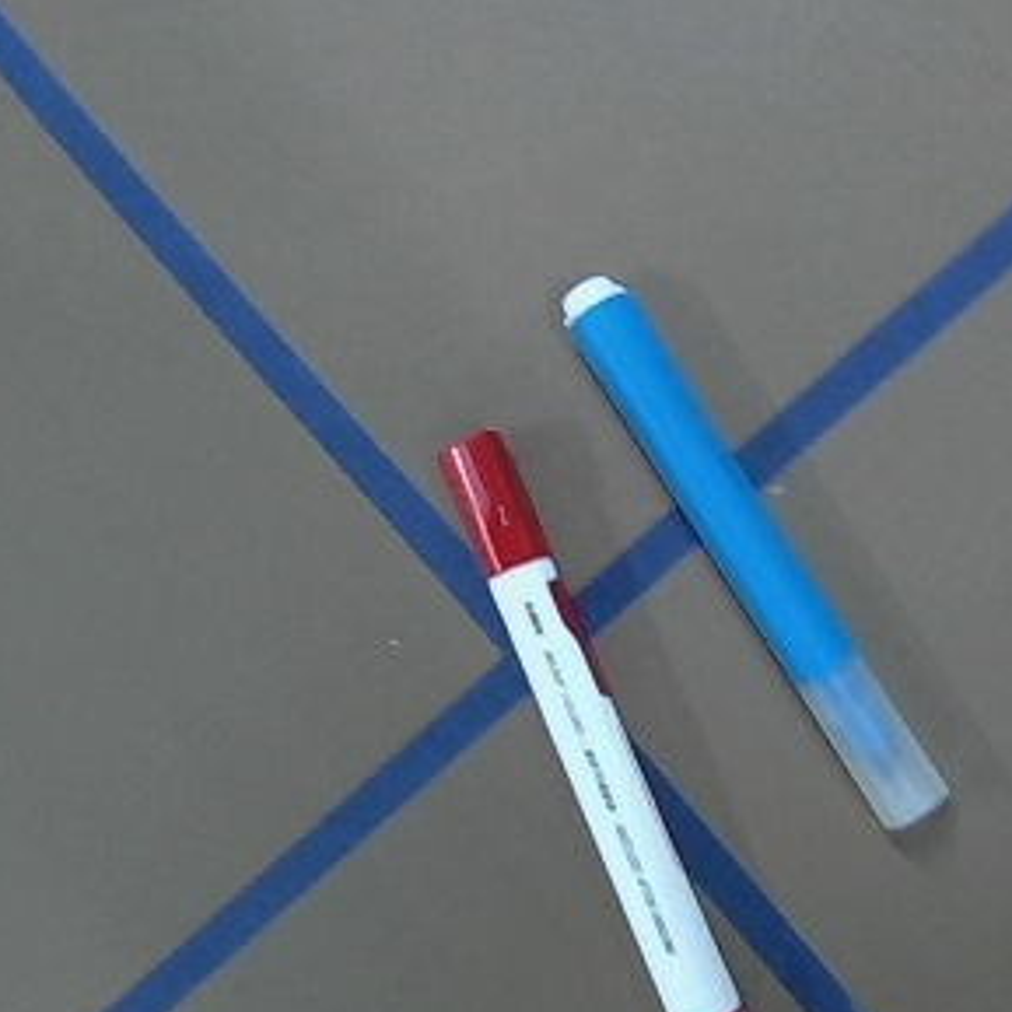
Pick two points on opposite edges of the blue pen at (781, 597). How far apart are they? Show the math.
Actual size ~ 13.1 cm
Edges: (582, 286), (922, 816)
Apparent size = sqrt((922 - 582)**2 + (816 - 286)**2) = 630 px
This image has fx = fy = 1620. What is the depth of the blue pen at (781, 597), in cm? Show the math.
Depth = focal length * actual size / apparent size = 1620 * 13.1 / 630 = 33.7 cm
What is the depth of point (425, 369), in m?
0.364
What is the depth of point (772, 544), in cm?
33.8
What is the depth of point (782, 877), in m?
0.348
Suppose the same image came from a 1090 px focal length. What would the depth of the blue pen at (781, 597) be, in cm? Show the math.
Depth = focal length * actual size / apparent size = 1090 * 13.1 / 630 = 22.7 cm
